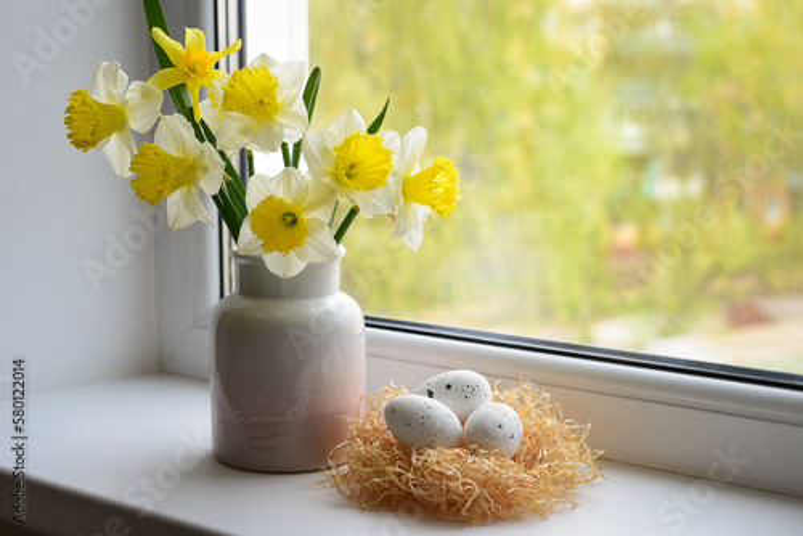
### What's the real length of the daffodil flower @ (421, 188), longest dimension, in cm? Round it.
8 cm

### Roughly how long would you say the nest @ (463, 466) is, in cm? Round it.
18 cm

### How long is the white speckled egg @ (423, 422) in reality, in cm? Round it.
6 cm

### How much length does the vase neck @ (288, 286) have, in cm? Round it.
7 cm

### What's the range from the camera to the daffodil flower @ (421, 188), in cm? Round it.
93 cm

